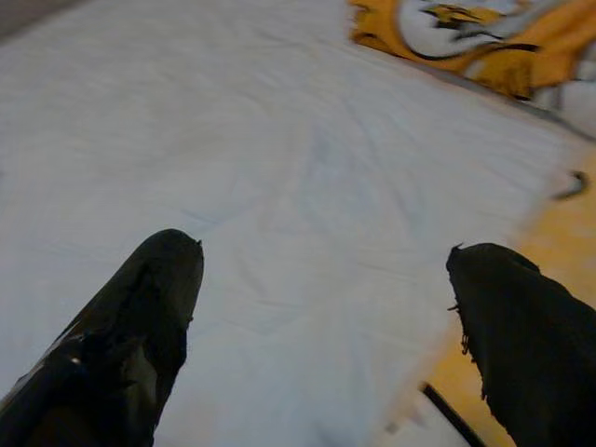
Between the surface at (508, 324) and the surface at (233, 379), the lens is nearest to the surface at (508, 324).
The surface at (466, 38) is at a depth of 44.1 cm.
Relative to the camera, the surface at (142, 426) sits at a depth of 6.5 cm.
